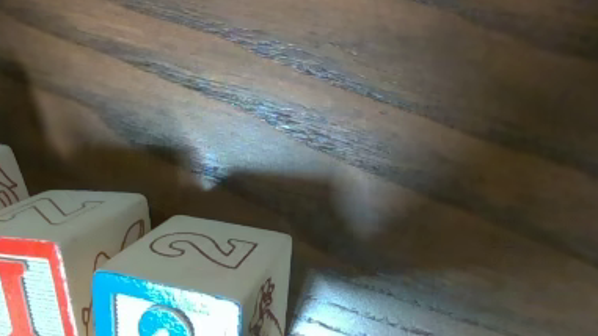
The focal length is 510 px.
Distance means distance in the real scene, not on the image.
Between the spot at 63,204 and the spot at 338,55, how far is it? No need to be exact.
About 67 mm.

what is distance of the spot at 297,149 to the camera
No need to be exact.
About 104 mm.

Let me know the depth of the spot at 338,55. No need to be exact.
About 98 mm.

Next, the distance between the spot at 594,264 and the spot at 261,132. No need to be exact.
About 67 mm.

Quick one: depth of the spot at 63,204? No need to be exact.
About 109 mm.

